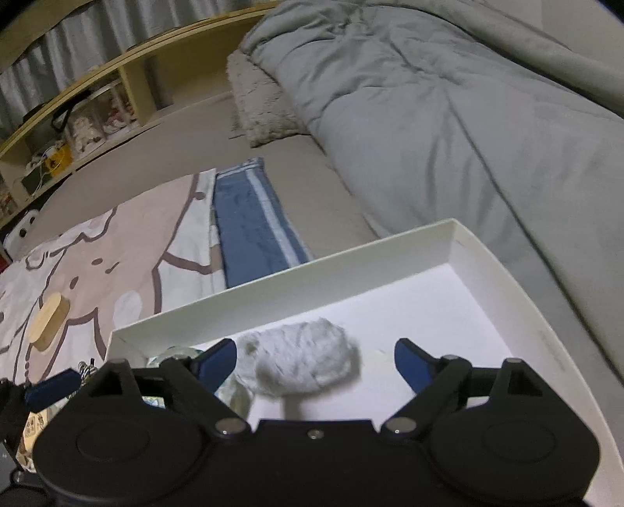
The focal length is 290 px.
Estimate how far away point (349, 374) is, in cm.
19.9
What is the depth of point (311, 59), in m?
0.419
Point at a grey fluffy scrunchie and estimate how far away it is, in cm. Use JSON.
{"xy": [300, 361], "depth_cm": 17.1}
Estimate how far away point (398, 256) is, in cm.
23.1
